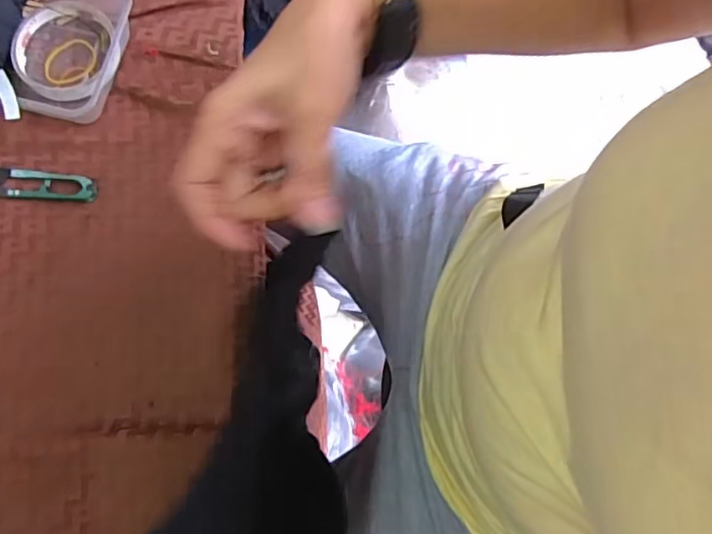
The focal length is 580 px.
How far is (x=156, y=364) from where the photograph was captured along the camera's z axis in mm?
416

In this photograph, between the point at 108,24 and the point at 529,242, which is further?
the point at 108,24

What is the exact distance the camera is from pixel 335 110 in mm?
294

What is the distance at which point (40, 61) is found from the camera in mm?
467

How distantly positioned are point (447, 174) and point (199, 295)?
27.0 cm

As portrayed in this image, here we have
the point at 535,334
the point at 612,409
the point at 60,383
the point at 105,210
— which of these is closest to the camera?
the point at 612,409

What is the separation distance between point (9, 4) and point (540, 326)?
1.522 ft

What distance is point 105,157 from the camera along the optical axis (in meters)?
0.459

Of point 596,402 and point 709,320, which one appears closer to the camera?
point 709,320

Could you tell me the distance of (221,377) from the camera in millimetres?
419

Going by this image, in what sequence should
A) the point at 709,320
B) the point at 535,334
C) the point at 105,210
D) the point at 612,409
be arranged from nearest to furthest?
1. the point at 709,320
2. the point at 612,409
3. the point at 535,334
4. the point at 105,210

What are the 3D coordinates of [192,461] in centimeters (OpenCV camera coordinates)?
(-11.3, 13.5, 38.8)

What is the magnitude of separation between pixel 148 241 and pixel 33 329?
107 mm

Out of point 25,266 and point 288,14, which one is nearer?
point 288,14

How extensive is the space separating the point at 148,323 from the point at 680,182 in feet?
1.128

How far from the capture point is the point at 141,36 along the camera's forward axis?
48.9 cm

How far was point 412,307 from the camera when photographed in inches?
21.35

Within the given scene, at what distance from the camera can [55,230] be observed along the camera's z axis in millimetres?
436

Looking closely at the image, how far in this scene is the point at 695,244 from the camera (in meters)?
0.246

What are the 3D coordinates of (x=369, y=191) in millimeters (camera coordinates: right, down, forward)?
(12, -73, 575)

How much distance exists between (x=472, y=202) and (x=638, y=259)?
28.9 centimetres

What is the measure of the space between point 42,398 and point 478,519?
344mm

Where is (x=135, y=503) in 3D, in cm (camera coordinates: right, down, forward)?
(-15.0, 16.0, 37.5)
